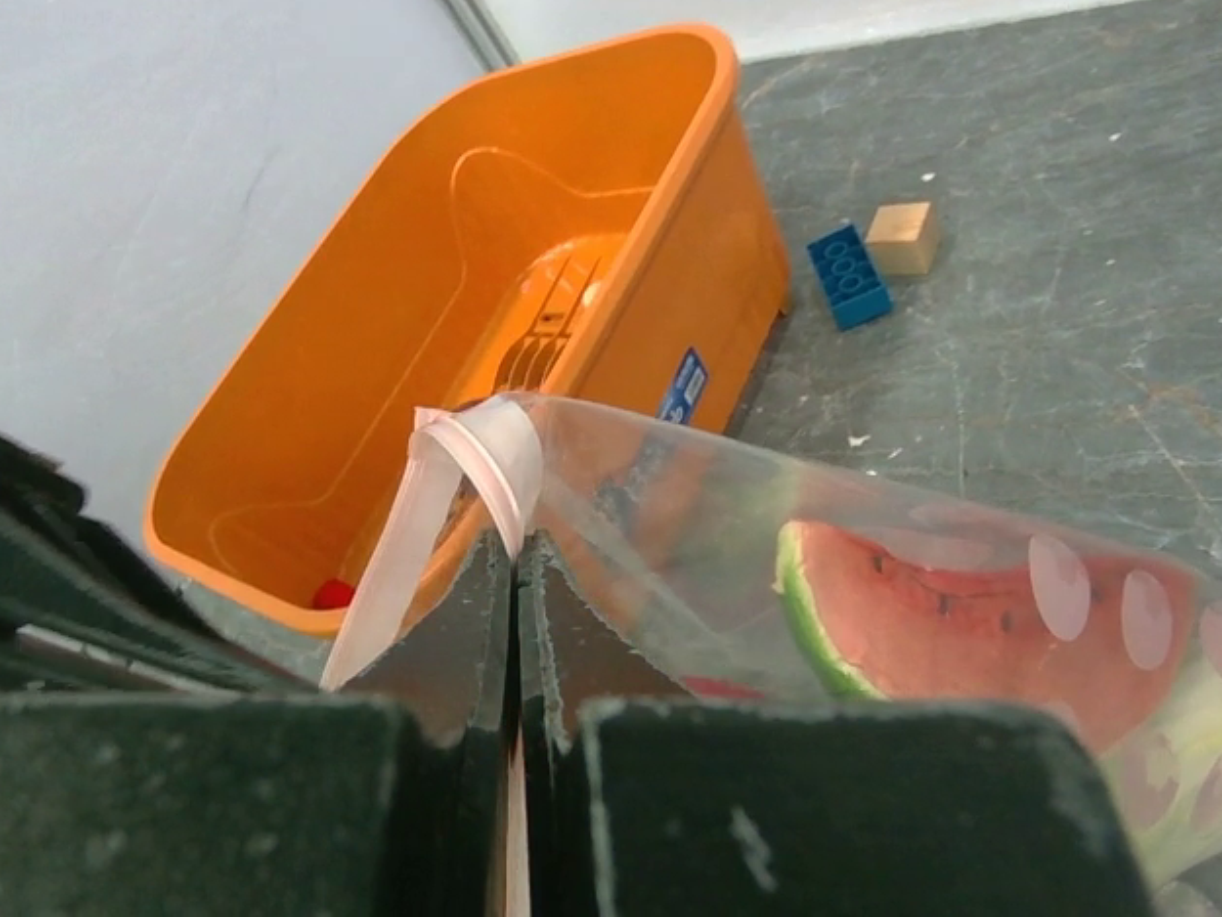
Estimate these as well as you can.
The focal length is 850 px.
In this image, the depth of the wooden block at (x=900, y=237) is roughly 47.3 cm.
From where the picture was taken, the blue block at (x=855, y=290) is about 48.1 cm away.
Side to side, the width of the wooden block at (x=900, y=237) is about 4.1 cm.
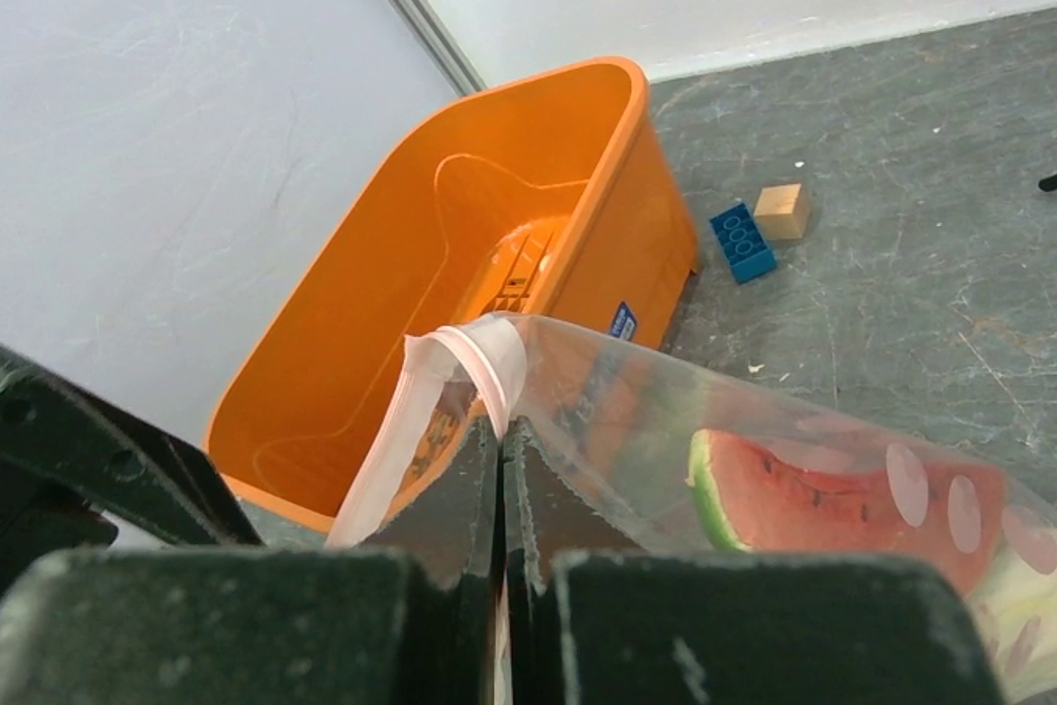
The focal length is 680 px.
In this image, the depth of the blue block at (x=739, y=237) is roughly 51.7 cm.
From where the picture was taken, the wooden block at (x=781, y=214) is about 49.1 cm away.
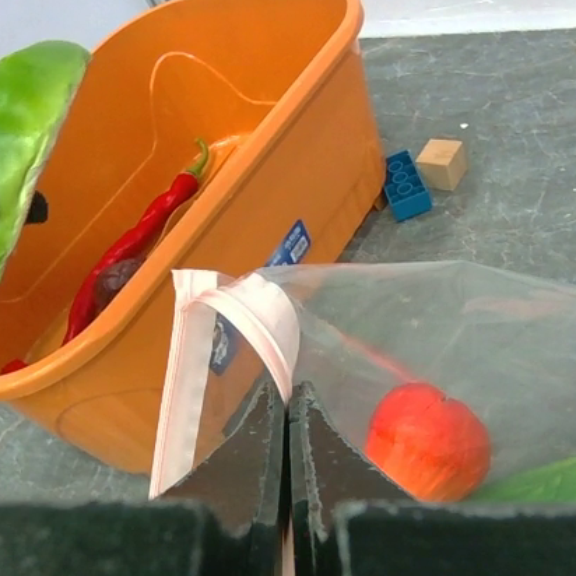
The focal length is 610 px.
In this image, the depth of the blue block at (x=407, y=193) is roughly 49.3 cm.
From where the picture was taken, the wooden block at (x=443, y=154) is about 49.2 cm away.
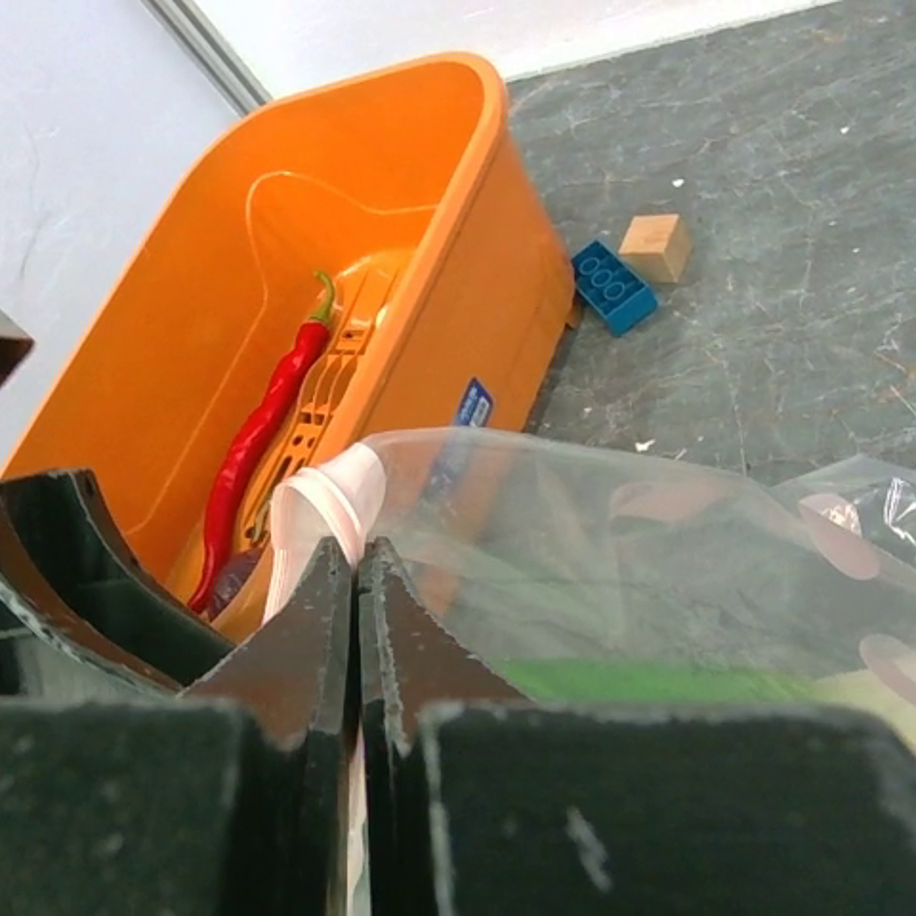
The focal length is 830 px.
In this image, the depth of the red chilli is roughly 60.6 cm.
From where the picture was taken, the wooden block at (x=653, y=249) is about 48.7 cm away.
